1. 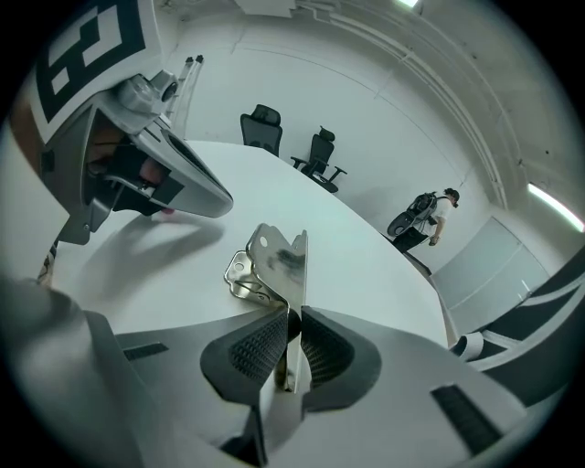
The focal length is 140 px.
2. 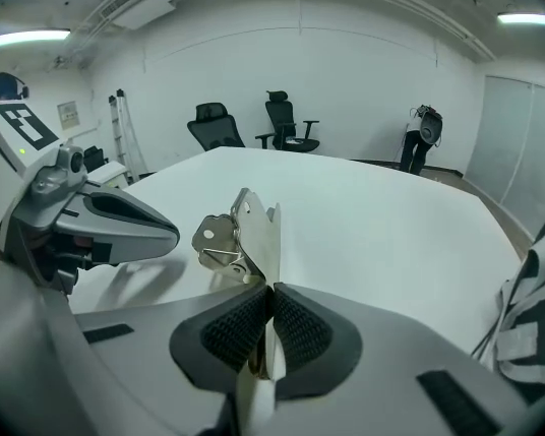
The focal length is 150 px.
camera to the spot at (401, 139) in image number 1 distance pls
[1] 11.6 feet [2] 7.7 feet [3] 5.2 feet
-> 3
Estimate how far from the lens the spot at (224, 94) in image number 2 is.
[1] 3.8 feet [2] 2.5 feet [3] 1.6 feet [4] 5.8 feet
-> 4
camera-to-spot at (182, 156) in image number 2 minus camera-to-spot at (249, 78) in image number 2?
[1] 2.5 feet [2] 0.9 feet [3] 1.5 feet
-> 1
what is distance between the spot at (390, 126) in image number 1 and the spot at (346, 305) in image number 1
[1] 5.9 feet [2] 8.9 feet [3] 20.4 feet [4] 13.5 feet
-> 2
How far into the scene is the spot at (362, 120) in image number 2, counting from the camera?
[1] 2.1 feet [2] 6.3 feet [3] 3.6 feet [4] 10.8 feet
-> 2
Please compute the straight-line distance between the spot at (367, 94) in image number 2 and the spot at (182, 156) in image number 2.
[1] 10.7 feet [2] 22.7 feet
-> 1
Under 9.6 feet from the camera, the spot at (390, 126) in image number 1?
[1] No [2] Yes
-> 2
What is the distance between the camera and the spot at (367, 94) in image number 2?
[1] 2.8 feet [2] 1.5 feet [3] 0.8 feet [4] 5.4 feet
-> 4
